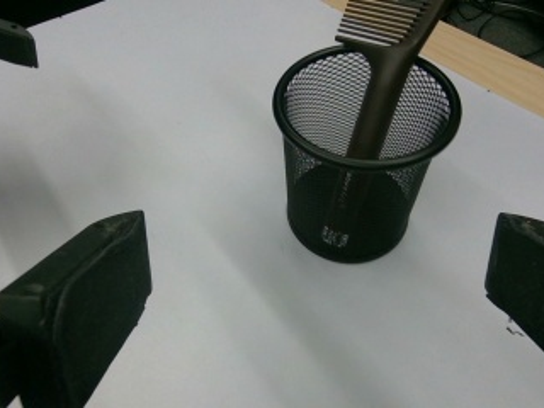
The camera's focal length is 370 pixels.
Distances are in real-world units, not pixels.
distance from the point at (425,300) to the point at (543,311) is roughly 0.148 m
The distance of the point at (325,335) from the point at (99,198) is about 0.192 m.
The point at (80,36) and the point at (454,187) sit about 0.412 m from each other.
